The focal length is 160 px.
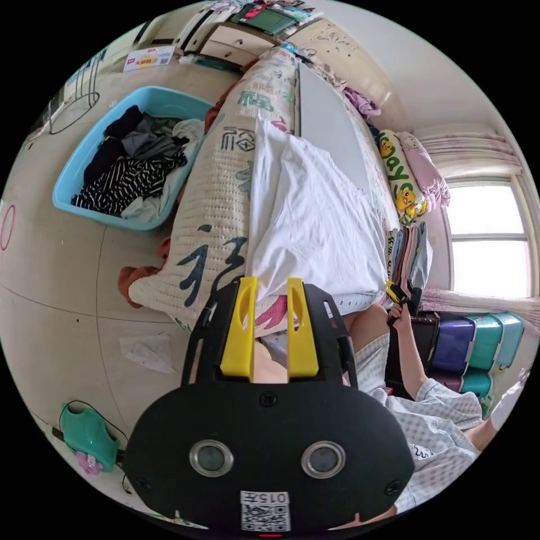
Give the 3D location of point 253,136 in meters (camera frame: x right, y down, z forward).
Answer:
(-0.034, -0.252, 0.222)

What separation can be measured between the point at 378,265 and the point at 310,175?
1.329 ft

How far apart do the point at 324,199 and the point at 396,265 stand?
0.70 meters

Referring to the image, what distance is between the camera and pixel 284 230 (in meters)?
0.22

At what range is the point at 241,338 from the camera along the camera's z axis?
7.4 cm

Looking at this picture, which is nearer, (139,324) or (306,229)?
(306,229)

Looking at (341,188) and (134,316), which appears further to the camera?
(134,316)

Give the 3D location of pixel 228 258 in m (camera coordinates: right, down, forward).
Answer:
(-0.053, -0.019, 0.186)

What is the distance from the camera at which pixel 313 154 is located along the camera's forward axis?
0.30m

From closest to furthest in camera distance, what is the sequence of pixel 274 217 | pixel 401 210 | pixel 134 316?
pixel 274 217, pixel 134 316, pixel 401 210

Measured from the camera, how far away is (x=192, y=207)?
19.0 centimetres

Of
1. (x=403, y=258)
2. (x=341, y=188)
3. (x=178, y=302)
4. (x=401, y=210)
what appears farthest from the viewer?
(x=401, y=210)

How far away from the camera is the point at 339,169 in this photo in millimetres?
379

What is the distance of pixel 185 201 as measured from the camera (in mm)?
202

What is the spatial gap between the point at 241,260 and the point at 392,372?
1.46m

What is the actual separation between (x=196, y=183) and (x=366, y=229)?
482mm

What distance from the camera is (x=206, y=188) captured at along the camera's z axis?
0.627 feet

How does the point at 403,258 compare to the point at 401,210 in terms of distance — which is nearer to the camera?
the point at 403,258

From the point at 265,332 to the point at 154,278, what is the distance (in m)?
0.19

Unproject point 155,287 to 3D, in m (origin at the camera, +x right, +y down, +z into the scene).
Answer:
(-0.156, 0.018, 0.175)

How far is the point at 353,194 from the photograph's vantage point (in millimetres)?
406

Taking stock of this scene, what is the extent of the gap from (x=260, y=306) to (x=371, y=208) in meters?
0.58

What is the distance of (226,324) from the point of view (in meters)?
0.08
